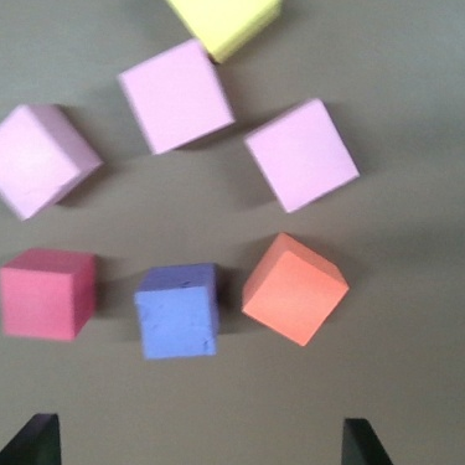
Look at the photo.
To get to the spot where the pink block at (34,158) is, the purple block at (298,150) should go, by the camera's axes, 19 centimeters left, 0 centimeters down and 1 centimeter forward.
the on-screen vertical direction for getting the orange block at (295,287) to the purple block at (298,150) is up
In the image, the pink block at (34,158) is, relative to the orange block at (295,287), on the left.
